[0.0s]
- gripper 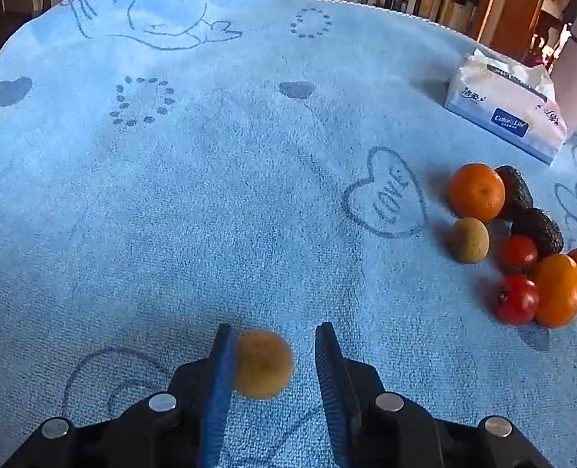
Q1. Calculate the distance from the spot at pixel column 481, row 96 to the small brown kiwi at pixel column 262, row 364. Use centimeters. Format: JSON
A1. {"result_cm": 30.1}

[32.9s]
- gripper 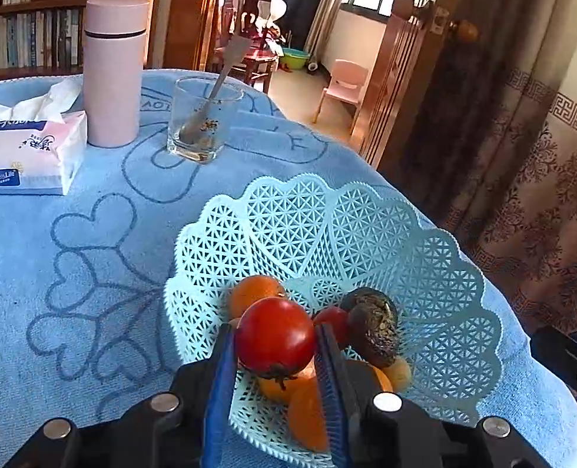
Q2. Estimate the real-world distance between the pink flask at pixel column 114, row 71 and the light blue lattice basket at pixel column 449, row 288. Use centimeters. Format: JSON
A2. {"result_cm": 35.1}

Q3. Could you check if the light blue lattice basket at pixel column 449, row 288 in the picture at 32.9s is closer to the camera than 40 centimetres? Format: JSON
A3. {"result": true}

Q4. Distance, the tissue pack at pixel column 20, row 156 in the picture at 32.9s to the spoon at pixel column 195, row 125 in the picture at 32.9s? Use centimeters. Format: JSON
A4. {"result_cm": 17.2}

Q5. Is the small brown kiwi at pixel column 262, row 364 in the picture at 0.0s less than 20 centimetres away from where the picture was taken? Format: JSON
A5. {"result": true}

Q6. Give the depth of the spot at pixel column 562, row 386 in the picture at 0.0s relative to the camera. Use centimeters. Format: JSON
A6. {"result_cm": 15.1}

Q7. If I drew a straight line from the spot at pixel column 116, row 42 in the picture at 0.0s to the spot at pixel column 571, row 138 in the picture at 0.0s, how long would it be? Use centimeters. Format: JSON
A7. {"result_cm": 52.0}

